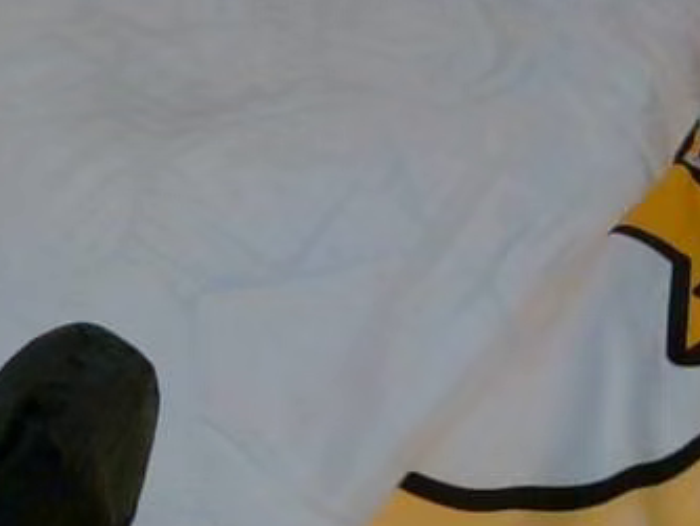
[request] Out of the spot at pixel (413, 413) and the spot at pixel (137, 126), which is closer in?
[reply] spot at pixel (413, 413)
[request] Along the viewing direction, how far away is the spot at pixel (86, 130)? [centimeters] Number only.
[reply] 43
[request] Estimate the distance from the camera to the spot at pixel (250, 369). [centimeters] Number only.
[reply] 30
